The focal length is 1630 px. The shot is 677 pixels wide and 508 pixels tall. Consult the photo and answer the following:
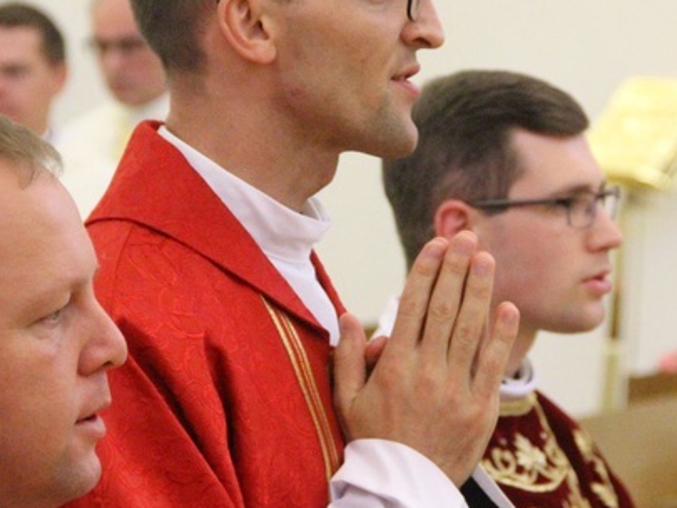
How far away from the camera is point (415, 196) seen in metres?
3.26

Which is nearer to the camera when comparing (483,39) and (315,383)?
(315,383)

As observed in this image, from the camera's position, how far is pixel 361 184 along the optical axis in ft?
23.9

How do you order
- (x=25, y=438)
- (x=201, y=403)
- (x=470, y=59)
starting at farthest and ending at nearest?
(x=470, y=59) → (x=201, y=403) → (x=25, y=438)

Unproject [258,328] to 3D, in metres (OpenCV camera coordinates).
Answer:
(-0.11, 0.10, 2.32)

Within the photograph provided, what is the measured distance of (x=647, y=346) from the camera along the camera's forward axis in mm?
8391

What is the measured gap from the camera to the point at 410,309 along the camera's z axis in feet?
7.63

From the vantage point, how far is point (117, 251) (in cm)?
231

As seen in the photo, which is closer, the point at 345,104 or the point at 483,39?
the point at 345,104

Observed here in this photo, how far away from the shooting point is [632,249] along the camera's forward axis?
27.3ft

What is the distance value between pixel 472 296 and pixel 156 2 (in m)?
0.68

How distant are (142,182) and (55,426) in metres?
0.63

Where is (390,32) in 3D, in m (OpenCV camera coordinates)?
(0.08, -0.33, 2.41)

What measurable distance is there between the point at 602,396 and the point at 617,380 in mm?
147

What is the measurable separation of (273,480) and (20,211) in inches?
21.8

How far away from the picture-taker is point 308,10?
2.40 m

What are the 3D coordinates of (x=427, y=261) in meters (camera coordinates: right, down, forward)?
(0.13, 0.01, 2.32)

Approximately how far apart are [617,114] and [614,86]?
0.39 meters

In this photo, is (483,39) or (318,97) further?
(483,39)

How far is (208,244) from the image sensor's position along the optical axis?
234cm

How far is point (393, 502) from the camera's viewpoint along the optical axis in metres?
2.23

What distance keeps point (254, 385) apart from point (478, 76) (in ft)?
4.07

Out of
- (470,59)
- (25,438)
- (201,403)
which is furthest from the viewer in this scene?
(470,59)
